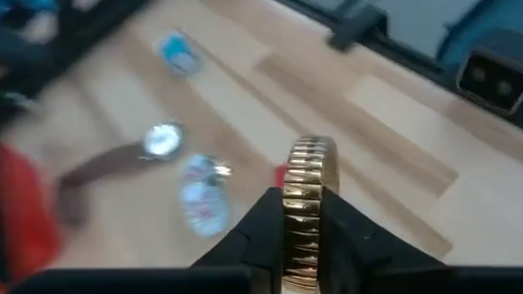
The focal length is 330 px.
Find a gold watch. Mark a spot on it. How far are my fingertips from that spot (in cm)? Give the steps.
Where the fingertips would meet: pixel (298, 202), depth ~ 11.0 cm
Gold watch: pixel (312, 161), depth ~ 9.8 cm
Ahead = object depth - fingertip depth = 9.8 - 11.0 = -1.2 cm
Right of the fingertips ~ 0.3 cm
Down from the fingertips ~ -1.4 cm
Distance = sqrt(ahead**2 + right**2 + down**2) = sqrt((-1.2)**2 + 0.3**2 + (-1.4)**2) = 1.9 cm
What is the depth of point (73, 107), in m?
0.396
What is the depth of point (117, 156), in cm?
31.5
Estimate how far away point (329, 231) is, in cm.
7.7
